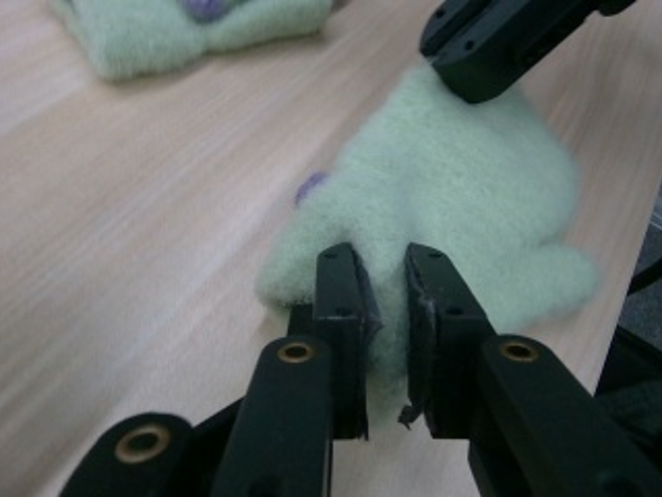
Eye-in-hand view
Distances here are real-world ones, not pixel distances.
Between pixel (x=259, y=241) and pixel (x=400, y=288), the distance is 5.8 centimeters.
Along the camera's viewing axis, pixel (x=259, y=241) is 13.7 centimeters out.
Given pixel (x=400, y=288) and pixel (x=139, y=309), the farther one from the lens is pixel (x=139, y=309).
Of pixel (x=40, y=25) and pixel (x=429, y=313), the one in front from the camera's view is pixel (x=429, y=313).
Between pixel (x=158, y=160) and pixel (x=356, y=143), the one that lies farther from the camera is pixel (x=158, y=160).
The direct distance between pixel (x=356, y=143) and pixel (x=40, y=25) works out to 13.2 centimeters.
